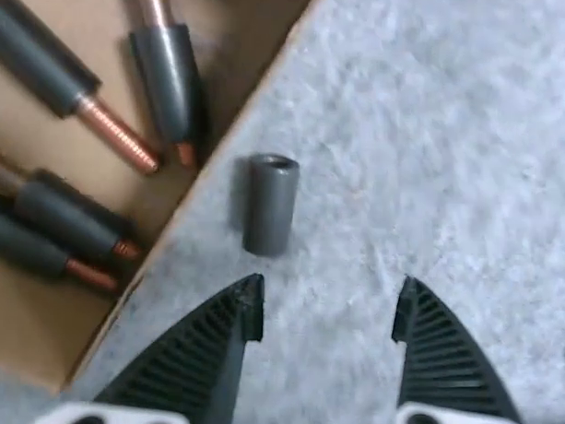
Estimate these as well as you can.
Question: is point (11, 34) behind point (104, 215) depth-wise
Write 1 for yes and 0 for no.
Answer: 0

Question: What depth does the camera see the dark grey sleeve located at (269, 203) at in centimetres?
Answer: 15.2 centimetres

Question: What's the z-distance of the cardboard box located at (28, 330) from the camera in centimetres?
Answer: 14.6 centimetres

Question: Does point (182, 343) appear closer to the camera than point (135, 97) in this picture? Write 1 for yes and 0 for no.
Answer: 1

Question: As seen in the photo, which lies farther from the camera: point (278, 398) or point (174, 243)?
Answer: point (278, 398)

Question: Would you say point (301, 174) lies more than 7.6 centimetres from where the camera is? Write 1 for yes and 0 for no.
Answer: 1

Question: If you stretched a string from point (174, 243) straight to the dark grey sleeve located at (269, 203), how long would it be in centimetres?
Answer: 4.7 centimetres

